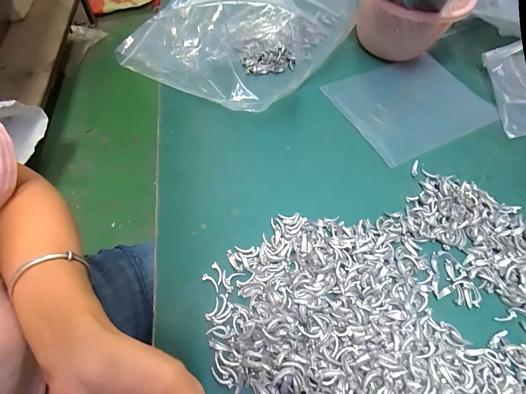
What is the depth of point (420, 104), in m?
0.41
